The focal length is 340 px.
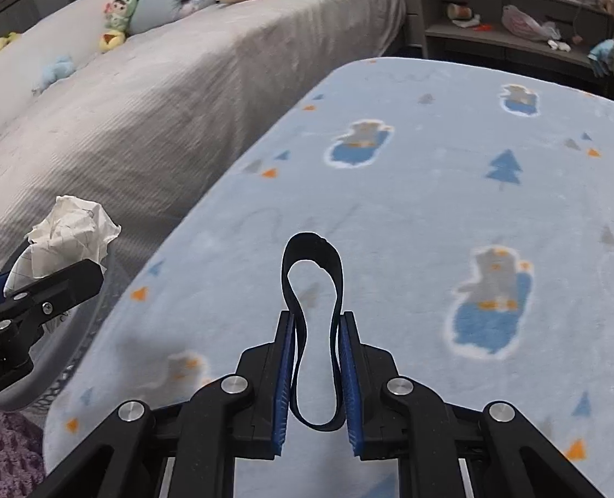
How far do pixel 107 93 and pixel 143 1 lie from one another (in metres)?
1.208

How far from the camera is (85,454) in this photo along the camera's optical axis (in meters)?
0.048

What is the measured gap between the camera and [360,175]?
0.978ft

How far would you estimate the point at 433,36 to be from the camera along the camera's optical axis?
975 millimetres

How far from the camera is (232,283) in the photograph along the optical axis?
253 mm

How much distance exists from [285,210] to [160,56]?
22.93 inches

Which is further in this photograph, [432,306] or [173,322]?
[173,322]

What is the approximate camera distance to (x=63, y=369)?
21.8 centimetres

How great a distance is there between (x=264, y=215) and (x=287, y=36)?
0.636 meters

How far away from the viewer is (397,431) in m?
0.065

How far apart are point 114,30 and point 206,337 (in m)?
1.850

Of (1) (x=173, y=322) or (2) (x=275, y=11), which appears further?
(2) (x=275, y=11)

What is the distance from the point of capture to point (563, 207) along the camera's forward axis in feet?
0.729

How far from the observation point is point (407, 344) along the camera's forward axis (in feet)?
0.634

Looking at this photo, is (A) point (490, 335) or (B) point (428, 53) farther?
(B) point (428, 53)

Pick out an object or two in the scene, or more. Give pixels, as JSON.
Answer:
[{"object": "black band", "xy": [314, 303]}]

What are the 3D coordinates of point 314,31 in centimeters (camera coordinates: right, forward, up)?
(1.5, 76.6, 58.1)

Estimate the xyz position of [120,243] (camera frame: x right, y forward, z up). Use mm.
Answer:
(-318, 512, 8)
